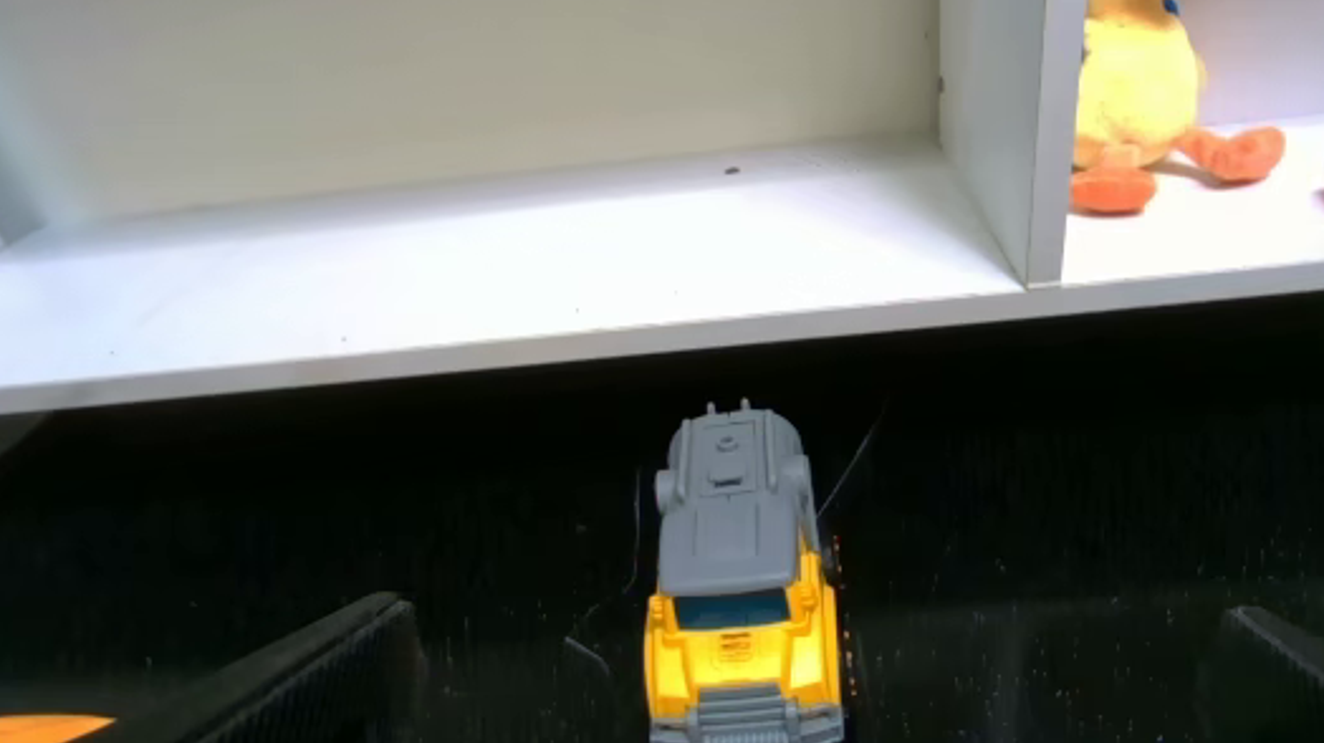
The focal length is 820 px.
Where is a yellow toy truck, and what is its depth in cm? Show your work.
Position in the image: (744, 670)
Edge pixels: (659, 585), (825, 573)
Apparent size = √((825 - 659)² + (585 - 573)²) = 166 px
Actual size ≈ 5.0 cm
Distance = focal length × actual size / apparent size = 820 × 5.0 / 166 = 24.7 cm
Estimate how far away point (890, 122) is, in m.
0.450
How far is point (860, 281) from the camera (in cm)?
30.6
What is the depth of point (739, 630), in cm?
23.7
